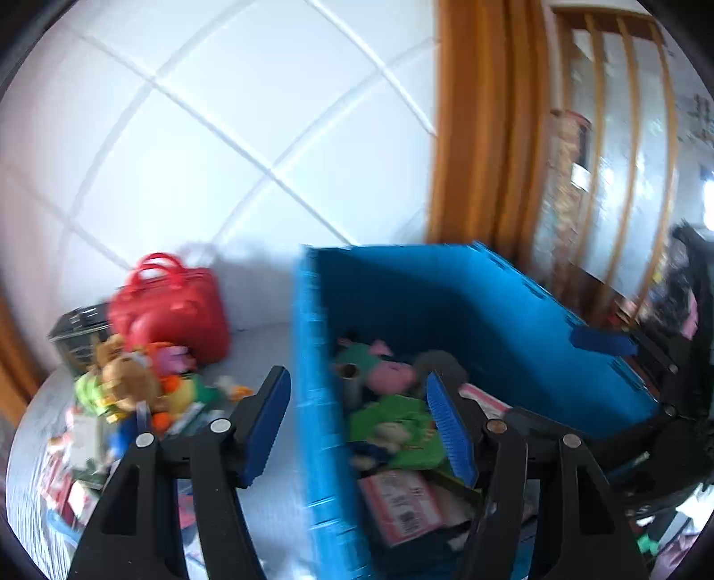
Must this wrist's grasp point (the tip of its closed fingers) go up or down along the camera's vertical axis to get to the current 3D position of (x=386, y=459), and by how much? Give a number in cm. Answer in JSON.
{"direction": "down", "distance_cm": 17.8}

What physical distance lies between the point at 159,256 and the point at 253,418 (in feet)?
1.857

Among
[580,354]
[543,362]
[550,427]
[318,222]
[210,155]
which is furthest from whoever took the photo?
[318,222]

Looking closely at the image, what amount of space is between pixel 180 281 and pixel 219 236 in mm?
154

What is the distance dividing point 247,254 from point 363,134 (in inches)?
16.22

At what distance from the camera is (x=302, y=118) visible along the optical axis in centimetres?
51.5

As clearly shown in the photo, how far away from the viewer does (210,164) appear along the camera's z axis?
1.601 ft

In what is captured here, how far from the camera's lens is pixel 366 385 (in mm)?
510

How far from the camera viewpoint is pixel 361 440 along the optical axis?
0.401 meters

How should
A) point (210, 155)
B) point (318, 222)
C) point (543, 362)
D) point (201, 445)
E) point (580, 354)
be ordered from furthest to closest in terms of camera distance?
point (318, 222) > point (210, 155) > point (543, 362) > point (580, 354) > point (201, 445)

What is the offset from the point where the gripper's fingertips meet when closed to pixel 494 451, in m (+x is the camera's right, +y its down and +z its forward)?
(0.040, 0.008, -0.067)

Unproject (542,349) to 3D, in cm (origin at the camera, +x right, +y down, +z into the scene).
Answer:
(30.0, 7.7, 36.7)

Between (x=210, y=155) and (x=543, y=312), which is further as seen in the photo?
(x=210, y=155)

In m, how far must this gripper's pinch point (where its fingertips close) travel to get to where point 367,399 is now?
0.420

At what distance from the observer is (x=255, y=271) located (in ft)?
2.160

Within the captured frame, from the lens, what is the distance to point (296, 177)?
0.585m

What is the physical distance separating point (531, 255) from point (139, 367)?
1.196 m

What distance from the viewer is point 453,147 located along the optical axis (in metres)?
0.590

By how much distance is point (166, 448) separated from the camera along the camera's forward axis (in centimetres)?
6.1

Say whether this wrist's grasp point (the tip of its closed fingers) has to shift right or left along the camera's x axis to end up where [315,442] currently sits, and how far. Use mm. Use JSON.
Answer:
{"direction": "left", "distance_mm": 29}

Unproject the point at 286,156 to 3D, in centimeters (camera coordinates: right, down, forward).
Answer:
(-16.2, -33.0, 54.9)

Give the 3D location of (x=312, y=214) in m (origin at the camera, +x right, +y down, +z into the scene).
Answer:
(-0.110, -0.214, 0.648)

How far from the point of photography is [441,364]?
0.535 m

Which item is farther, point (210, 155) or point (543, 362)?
point (210, 155)

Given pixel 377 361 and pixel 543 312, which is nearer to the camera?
pixel 543 312

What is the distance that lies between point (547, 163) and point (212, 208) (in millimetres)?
1038

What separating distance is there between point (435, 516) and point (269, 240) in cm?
64.5
